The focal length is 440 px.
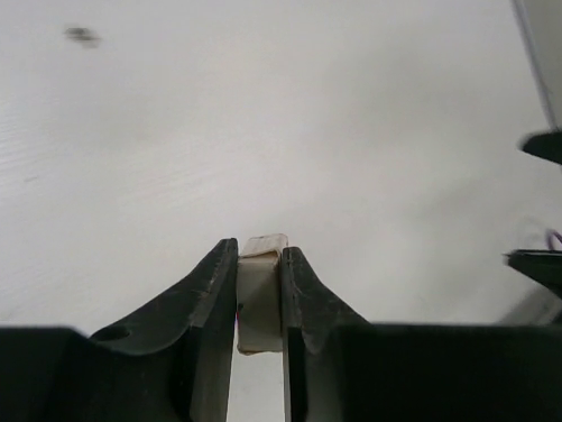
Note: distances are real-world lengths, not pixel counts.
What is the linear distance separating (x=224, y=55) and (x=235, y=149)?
3.35 inches

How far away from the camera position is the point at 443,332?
0.113 ft

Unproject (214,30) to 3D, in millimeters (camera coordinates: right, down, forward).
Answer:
(-59, -159, 383)

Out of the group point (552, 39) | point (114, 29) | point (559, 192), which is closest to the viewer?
point (114, 29)

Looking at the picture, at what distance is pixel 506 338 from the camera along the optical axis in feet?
0.11

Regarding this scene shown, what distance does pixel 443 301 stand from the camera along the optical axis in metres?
0.52

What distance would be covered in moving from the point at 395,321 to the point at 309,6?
0.34 m

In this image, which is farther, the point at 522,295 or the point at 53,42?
the point at 522,295

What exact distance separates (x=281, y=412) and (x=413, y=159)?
305mm

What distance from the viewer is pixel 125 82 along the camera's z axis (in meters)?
0.34

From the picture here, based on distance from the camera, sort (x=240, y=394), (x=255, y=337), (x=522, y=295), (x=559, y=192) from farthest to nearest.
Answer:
(x=559, y=192) → (x=522, y=295) → (x=240, y=394) → (x=255, y=337)

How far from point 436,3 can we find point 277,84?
0.28 meters

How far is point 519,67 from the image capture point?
0.64 m

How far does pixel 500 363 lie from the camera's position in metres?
0.03

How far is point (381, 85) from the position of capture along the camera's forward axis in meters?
0.49

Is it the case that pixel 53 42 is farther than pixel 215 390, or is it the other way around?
pixel 53 42

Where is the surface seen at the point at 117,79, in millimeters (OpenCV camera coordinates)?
(-127, -102, 336)

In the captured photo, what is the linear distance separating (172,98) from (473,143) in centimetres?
40.0

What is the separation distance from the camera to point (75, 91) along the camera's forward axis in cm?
31.9

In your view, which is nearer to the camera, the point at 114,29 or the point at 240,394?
the point at 114,29

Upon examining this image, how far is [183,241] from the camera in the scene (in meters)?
0.36

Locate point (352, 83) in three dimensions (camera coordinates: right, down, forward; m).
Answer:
(0.076, -0.136, 0.465)

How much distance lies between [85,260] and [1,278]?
53 mm
